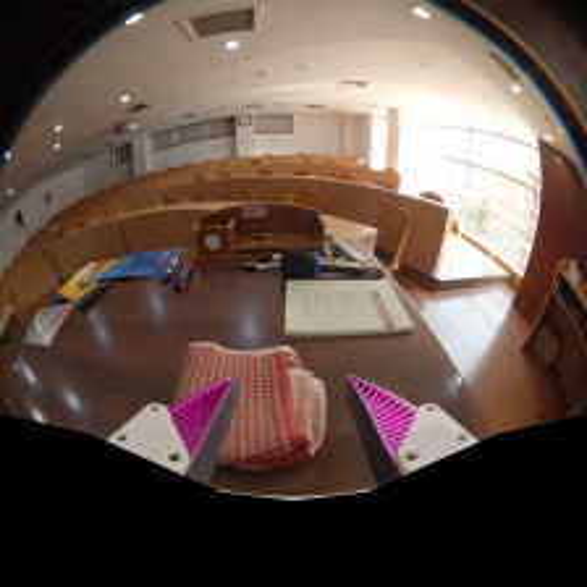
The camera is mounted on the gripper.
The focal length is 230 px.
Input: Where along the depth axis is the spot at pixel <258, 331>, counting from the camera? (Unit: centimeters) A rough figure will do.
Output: 42 centimeters
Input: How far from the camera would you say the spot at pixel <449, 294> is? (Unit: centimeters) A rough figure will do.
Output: 224 centimeters
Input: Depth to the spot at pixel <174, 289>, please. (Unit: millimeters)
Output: 538 millimeters
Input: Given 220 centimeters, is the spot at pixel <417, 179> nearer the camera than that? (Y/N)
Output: N
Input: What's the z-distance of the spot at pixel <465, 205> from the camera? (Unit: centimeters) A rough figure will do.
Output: 321 centimeters
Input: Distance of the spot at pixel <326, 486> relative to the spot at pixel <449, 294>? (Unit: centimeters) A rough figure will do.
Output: 273 centimeters
